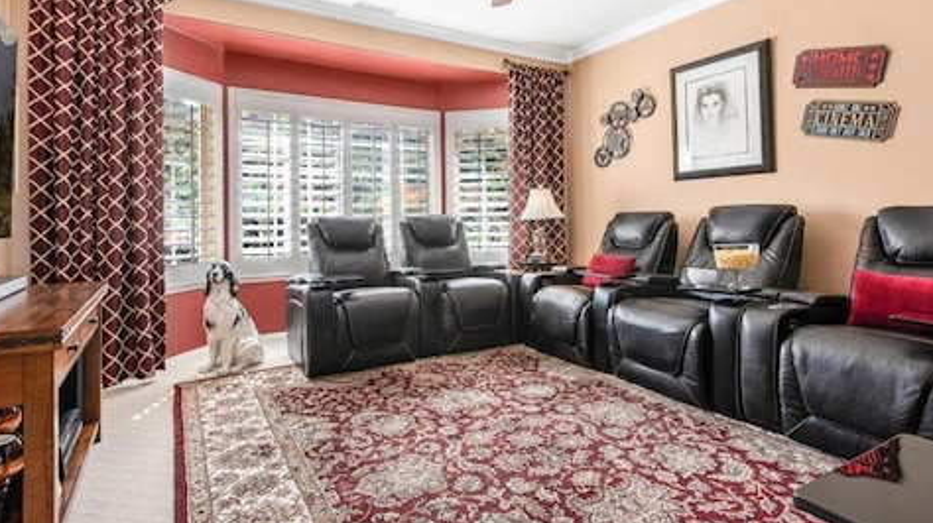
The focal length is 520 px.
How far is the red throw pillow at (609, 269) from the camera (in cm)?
380.2
